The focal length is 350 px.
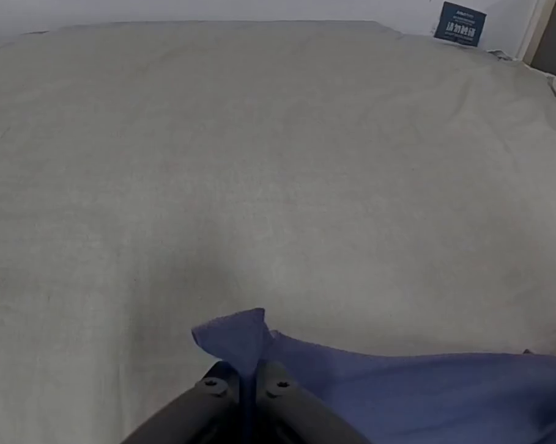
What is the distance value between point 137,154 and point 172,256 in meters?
0.139

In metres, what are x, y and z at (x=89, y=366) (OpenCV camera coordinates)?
(-0.129, 0.103, 0.205)

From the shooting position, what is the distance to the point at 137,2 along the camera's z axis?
0.689 meters

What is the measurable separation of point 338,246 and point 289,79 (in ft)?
1.034

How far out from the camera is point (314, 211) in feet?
1.077

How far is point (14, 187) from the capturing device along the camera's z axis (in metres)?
0.291

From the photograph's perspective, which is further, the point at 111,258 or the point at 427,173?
the point at 427,173

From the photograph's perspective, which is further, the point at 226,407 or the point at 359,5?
the point at 359,5

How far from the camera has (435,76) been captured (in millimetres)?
620

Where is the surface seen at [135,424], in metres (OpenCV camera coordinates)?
(-0.090, 0.133, 0.188)

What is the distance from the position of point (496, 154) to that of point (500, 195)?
102mm

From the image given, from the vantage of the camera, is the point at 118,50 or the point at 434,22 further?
the point at 434,22

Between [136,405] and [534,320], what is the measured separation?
0.363m

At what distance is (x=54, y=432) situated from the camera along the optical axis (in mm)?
170

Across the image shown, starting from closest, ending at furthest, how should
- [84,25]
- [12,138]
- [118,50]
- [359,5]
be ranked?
[12,138], [118,50], [84,25], [359,5]

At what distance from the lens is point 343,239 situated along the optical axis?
0.311 meters

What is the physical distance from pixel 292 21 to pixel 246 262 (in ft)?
2.304

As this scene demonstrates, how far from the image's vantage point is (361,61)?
60.5cm

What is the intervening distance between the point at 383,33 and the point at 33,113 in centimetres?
80.3

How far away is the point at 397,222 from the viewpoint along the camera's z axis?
1.101 ft

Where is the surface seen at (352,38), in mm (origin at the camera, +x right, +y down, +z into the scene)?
(176, -415, 706)

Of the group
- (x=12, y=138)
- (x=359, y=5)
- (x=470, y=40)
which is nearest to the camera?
(x=12, y=138)

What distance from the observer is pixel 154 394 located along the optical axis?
0.203 metres
